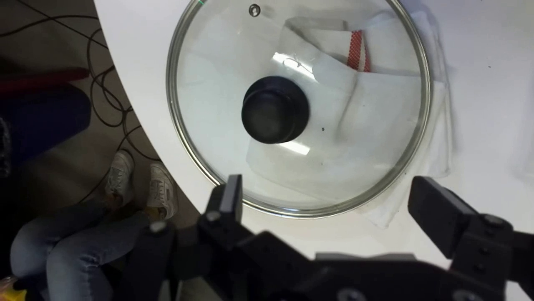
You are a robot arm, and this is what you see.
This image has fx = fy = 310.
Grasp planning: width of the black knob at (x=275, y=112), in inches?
2.2 in
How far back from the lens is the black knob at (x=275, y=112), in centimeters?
24.4 cm
